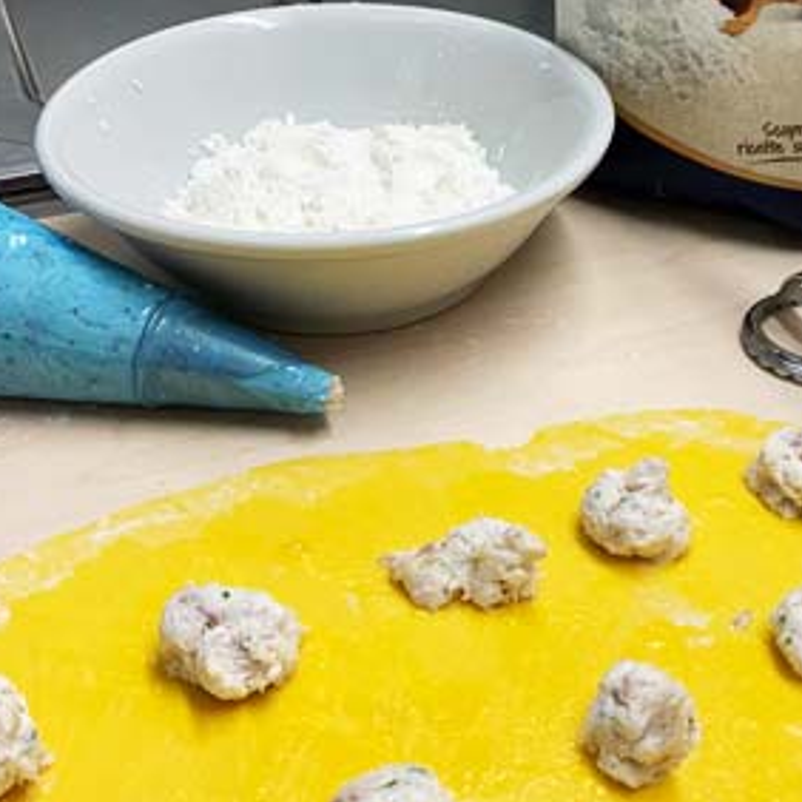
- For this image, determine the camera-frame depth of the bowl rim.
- 61.2 centimetres
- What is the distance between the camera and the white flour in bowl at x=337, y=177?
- 67.3 centimetres
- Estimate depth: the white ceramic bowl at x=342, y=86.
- 72.3 centimetres
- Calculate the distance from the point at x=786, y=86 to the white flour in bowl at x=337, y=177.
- 14.4 centimetres
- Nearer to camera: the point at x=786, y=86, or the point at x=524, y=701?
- the point at x=524, y=701
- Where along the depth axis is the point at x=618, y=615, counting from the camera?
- 58.5 centimetres
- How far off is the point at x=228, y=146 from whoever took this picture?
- 70.0 centimetres
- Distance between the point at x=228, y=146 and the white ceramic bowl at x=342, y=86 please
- 4.7 centimetres
